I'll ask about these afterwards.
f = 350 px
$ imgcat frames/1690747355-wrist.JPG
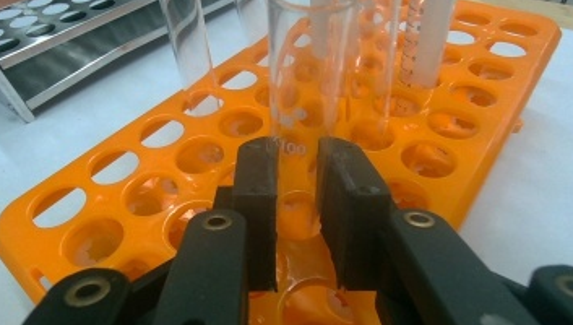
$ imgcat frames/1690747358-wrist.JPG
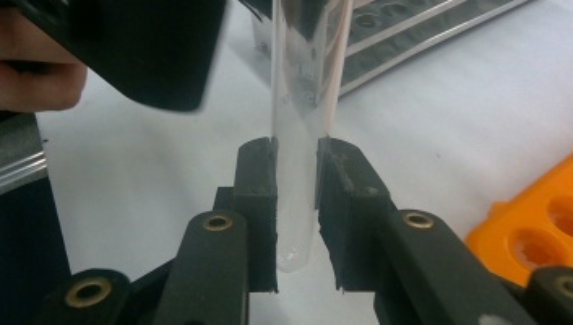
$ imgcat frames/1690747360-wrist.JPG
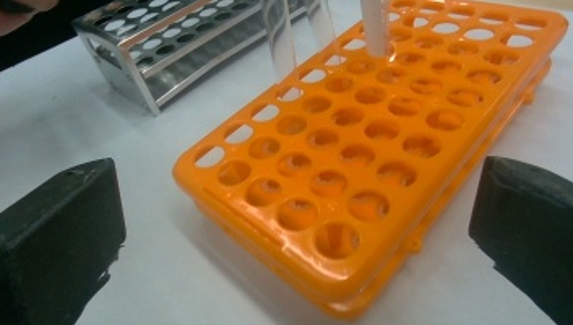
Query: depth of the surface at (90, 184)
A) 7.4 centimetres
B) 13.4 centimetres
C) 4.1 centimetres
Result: A) 7.4 centimetres
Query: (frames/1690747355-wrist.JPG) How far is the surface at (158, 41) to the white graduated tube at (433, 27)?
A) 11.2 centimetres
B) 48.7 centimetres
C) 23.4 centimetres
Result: C) 23.4 centimetres
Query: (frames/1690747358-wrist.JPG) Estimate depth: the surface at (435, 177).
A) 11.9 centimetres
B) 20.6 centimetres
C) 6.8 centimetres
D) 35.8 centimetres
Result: B) 20.6 centimetres
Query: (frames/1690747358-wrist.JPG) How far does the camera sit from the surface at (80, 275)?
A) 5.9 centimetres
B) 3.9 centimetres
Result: A) 5.9 centimetres
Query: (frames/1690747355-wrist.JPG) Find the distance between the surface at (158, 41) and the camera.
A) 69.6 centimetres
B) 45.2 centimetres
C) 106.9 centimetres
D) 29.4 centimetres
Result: D) 29.4 centimetres
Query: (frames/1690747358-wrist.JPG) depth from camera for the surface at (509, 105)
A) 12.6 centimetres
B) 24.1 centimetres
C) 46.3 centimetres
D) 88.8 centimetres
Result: B) 24.1 centimetres
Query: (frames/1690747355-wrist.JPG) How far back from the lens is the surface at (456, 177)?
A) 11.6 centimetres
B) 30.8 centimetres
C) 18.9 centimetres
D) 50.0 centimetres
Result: A) 11.6 centimetres
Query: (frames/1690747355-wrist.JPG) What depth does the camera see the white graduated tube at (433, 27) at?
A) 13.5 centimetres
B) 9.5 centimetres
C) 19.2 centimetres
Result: A) 13.5 centimetres
